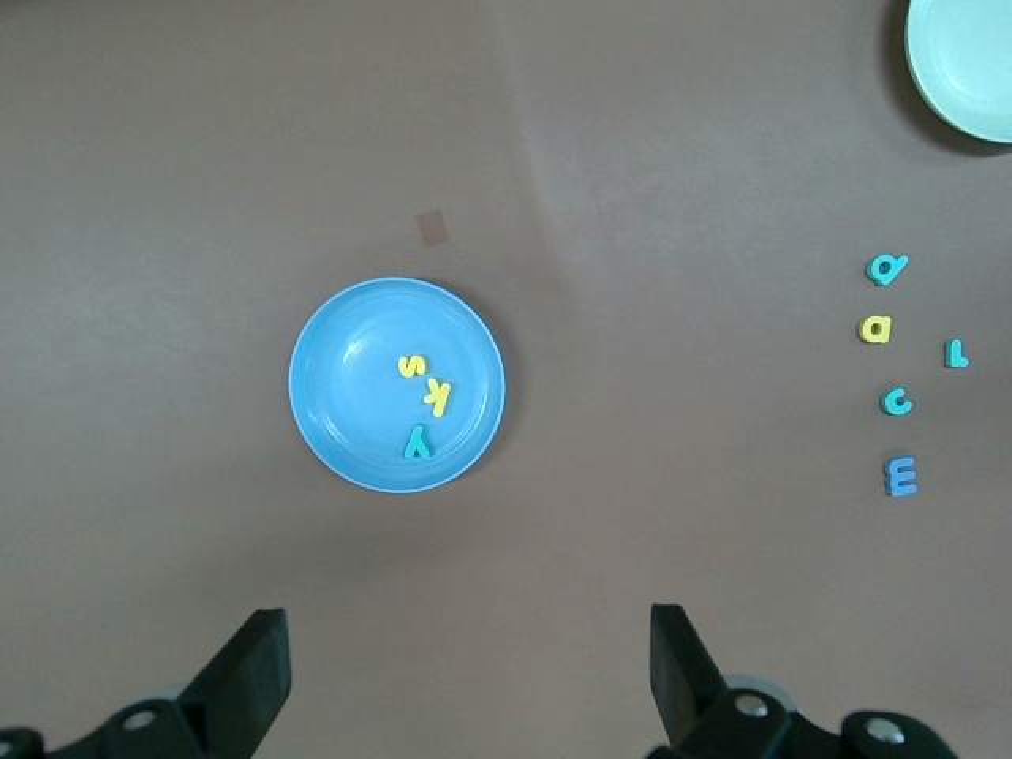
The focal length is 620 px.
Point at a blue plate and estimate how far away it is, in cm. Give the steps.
Location: (359, 411)
Endpoints: (290, 385), (505, 385)
Apparent size = 505 − 290 = 215 px
Real size ≈ 19.7 cm
Distance from the camera = focal length × real size ÷ apparent size = 620 × 19.7 ÷ 215 = 56.8 cm
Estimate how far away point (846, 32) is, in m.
0.534
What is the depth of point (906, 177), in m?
0.548
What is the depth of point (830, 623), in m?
0.604
